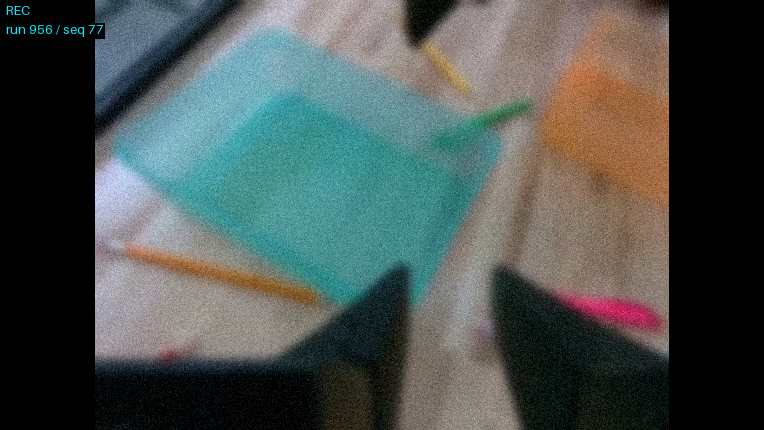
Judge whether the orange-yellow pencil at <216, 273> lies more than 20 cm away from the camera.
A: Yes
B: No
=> A
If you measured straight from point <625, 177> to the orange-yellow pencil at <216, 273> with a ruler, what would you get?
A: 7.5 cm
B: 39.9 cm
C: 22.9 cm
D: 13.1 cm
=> B
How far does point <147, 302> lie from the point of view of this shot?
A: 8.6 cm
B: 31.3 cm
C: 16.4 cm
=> B
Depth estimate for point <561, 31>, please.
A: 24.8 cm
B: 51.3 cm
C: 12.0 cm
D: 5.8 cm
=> B
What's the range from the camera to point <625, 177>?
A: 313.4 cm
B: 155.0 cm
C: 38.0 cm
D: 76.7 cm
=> C
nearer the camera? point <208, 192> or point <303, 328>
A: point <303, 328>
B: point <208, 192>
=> A
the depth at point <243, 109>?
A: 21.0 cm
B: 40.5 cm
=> B
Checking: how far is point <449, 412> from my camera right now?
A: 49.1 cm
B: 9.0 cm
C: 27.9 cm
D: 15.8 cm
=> C
